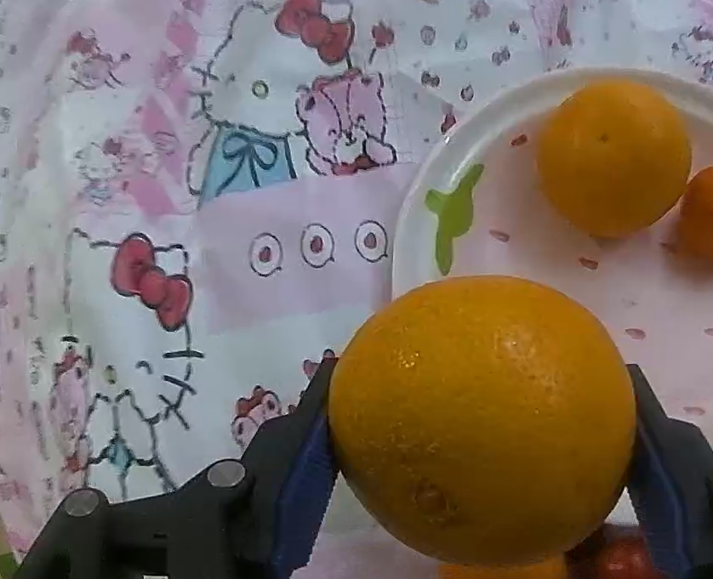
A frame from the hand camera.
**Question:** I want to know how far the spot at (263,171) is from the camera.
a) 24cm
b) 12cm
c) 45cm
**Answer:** a

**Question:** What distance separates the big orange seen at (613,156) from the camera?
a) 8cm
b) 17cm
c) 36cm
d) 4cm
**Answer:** b

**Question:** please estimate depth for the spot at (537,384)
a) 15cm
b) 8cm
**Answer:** b

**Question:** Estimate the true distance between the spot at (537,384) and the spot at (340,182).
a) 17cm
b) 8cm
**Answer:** a

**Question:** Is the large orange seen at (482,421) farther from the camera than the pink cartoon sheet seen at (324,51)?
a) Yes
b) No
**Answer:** b

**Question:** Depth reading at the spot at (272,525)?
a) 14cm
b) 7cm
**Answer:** b

